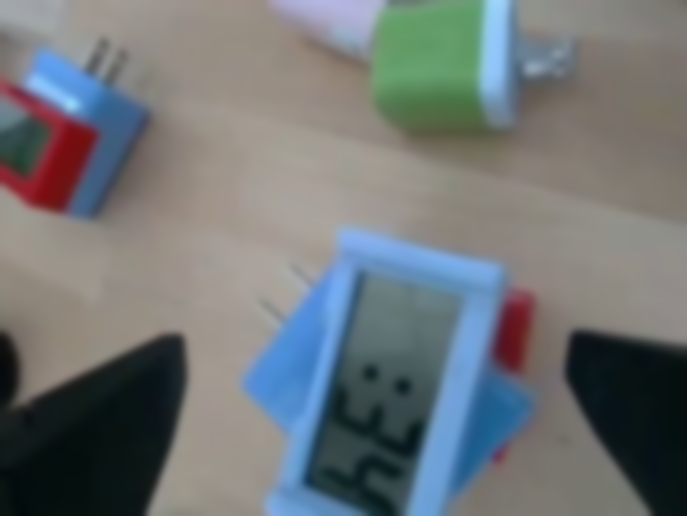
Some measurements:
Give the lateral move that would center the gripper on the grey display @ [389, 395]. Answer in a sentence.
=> The side-to-side move that centers the gripper on the grey display @ [389, 395] is 0.1 cm to the right.
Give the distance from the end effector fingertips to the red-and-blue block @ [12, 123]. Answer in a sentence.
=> Distance from the claw tips to the red-and-blue block @ [12, 123] is estimated at 18.0 cm.
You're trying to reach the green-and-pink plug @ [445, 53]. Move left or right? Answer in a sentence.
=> To bring the tool in line with the green-and-pink plug @ [445, 53], nudge it right.
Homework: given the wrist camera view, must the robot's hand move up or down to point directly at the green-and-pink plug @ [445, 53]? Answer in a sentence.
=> To point right at the green-and-pink plug @ [445, 53], the image-frame shift for the gripper is up.
